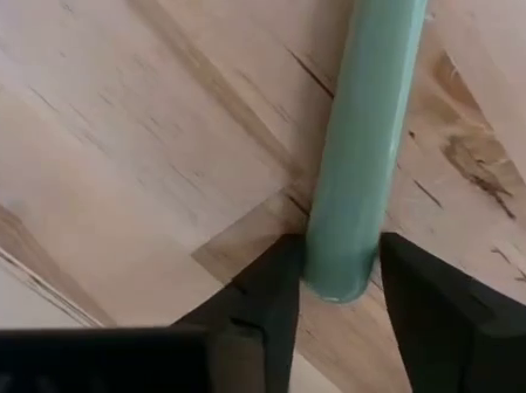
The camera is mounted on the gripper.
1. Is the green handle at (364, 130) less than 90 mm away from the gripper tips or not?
Yes.
